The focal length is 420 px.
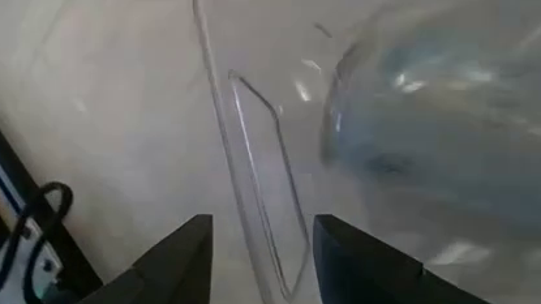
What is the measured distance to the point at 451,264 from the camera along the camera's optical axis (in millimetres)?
203

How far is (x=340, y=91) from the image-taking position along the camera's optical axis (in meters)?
0.221

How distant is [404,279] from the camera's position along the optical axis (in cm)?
7.2

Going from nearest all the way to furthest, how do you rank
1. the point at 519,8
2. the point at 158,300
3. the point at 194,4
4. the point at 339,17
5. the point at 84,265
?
the point at 158,300
the point at 519,8
the point at 339,17
the point at 194,4
the point at 84,265

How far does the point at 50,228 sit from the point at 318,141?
0.203 metres

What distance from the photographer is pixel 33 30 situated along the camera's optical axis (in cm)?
30.7

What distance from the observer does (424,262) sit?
207mm

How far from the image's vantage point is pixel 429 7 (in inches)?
8.07

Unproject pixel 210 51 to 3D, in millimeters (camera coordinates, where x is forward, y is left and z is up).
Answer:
(249, 36, 59)

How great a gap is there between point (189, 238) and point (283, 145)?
5.91 inches

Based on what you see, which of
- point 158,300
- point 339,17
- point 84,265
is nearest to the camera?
point 158,300

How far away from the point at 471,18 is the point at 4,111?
1.083 feet

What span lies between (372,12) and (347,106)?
0.047 metres

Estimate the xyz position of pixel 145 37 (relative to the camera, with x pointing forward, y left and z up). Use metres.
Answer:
(0.267, 0.081, 0.074)

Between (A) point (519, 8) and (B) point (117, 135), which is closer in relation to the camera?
(A) point (519, 8)

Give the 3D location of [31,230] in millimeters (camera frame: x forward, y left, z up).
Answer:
(286, 171, -56)

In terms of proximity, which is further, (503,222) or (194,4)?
(194,4)

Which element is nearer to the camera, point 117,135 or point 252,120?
point 252,120

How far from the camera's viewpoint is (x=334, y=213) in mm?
223

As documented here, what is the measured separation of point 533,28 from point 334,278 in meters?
0.160

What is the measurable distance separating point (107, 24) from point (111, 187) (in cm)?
11.1

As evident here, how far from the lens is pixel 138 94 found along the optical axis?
27.0 centimetres

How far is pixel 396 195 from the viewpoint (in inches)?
8.32
